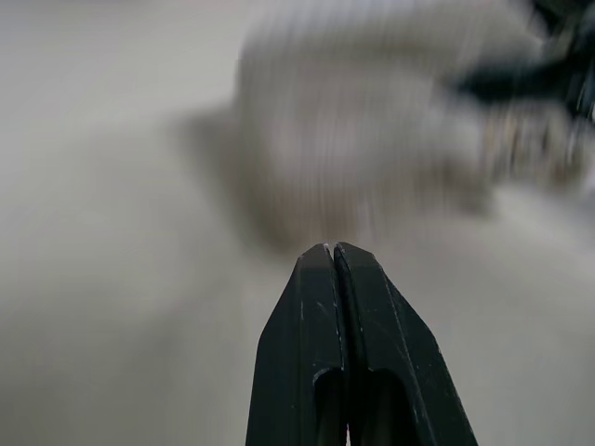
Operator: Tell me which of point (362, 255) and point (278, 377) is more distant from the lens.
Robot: point (362, 255)
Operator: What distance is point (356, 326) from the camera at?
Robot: about 6.3 cm
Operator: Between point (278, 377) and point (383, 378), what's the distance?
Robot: about 1.7 cm
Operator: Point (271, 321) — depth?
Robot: about 6.8 cm
